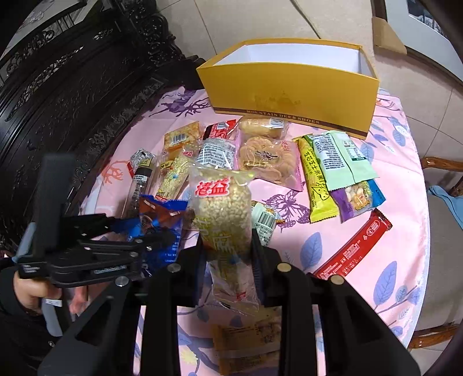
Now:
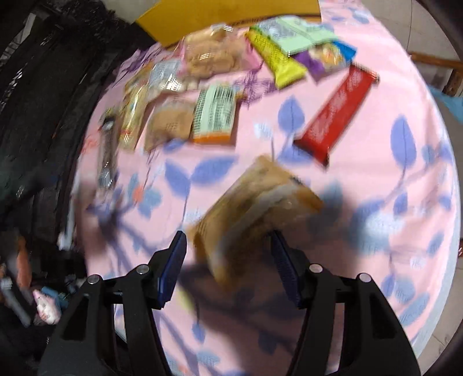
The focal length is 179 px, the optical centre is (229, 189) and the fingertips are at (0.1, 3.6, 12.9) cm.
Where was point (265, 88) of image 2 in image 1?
[299, 215]
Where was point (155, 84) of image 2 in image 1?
[202, 168]
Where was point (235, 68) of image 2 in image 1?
[280, 182]
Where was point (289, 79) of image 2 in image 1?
[322, 217]
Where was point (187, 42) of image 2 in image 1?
[243, 128]
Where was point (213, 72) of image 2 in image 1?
[260, 177]
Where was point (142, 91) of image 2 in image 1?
[186, 166]
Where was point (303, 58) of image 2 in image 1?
[339, 195]
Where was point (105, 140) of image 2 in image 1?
[136, 190]
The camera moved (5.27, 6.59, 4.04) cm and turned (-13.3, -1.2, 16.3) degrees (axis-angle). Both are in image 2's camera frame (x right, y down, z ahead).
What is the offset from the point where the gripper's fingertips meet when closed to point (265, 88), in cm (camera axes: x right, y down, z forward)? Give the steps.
In image 1: (299, 215)
Lens distortion: too large to triangulate
Estimated depth ≈ 16.7 cm
Right of the camera ≈ 3.8 cm
Down from the camera ≈ -10.8 cm
From the fingertips = (right, down, depth) − fingertips = (3.8, -10.8, 16.7) − (0.1, 3.6, 12.9) = (3.7, -14.4, 3.8) cm
Between the fingers? no
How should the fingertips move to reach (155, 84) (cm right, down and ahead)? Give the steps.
In image 1: (202, 168)
Lens distortion: too large to triangulate
Estimated depth ≈ 20.3 cm
Right of the camera ≈ -10.5 cm
Down from the camera ≈ -14.7 cm
From the fingertips = (right, down, depth) − fingertips = (-10.5, -14.7, 20.3) − (0.1, 3.6, 12.9) = (-10.6, -18.3, 7.4) cm
Between the fingers? no
